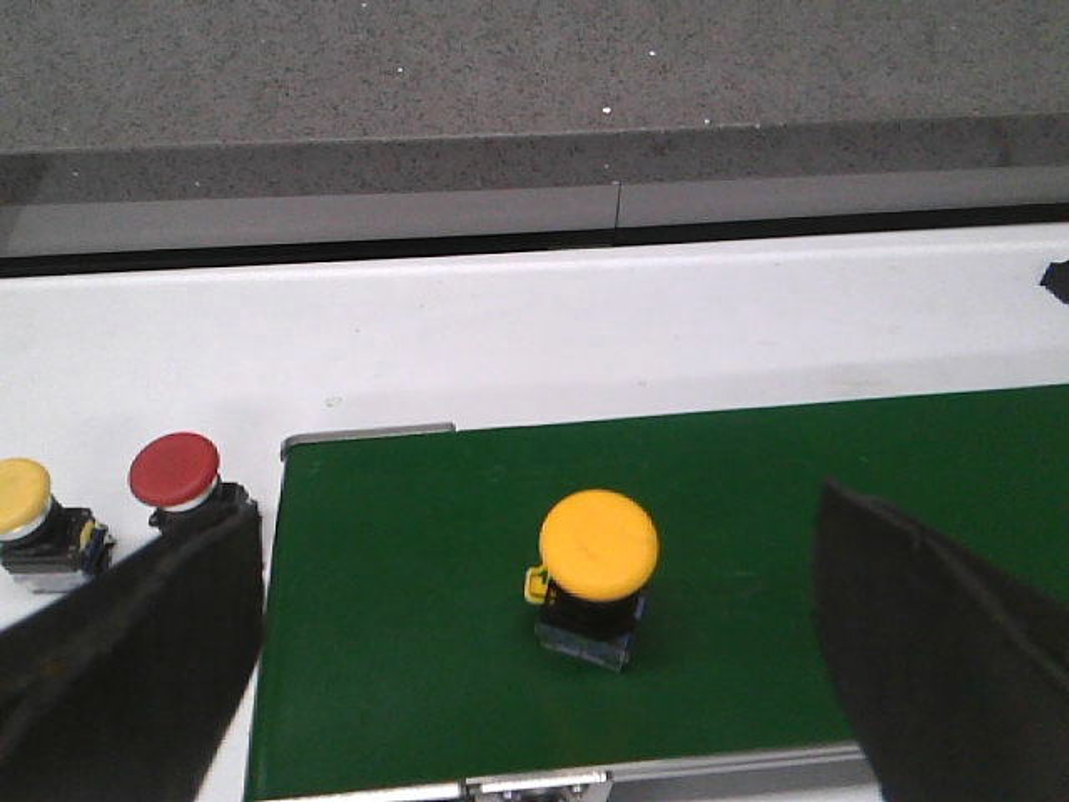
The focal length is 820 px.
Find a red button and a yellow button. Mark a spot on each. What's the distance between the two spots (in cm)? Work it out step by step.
Red button: at (176, 468), depth ≈ 36.1 cm
Yellow button: at (598, 538), depth ≈ 27.0 cm
Offset across the image ≈ 17.8 cm
Depth offset = 36.1 - 27.0 = 9.1 cm
Distance = √(offset across the image² + depth offset²) = √(17.8² + 9.1²) = 20.0 cm
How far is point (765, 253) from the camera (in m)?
0.55
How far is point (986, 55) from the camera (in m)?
0.52
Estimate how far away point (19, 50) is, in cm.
53.3
